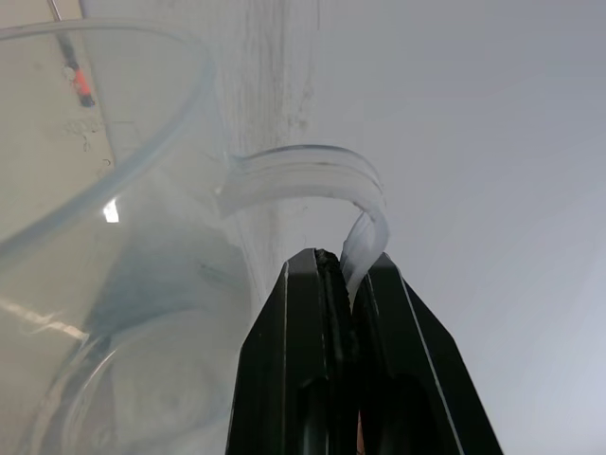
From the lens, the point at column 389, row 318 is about 6.4 cm away.
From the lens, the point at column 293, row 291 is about 6.9 cm away.
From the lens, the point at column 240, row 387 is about 6.1 cm away.
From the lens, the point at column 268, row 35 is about 47.3 cm away.
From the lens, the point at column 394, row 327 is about 6.3 cm away.
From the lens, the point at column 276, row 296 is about 7.0 cm away.
